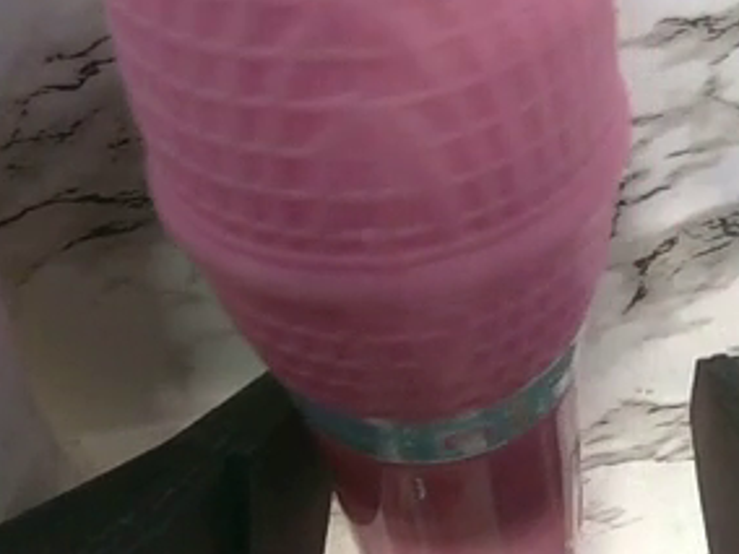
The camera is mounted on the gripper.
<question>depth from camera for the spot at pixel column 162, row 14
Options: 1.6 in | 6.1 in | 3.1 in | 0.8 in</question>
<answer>3.1 in</answer>
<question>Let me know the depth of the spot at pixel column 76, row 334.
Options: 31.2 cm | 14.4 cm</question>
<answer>14.4 cm</answer>
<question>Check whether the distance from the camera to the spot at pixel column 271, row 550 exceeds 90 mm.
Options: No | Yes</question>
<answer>Yes</answer>
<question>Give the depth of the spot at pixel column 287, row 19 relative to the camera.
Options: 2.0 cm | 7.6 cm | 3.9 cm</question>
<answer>7.6 cm</answer>
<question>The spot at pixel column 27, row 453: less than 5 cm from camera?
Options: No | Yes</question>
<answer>No</answer>
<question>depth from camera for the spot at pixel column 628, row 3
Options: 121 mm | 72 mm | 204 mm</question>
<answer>121 mm</answer>
